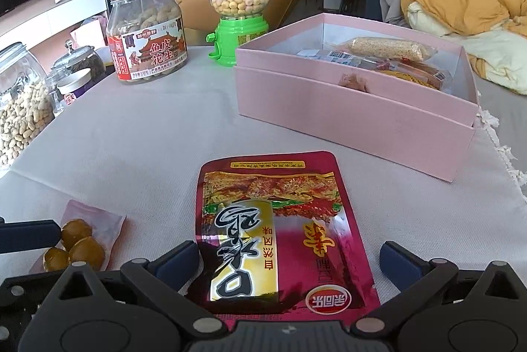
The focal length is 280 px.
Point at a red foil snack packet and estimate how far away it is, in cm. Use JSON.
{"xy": [281, 232], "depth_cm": 14.2}
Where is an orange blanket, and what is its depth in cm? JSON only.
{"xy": [489, 3], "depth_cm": 55.3}
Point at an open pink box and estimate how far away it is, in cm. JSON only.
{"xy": [359, 103], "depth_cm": 18.6}
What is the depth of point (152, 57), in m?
0.315
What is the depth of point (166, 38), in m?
0.314
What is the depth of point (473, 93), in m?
0.167
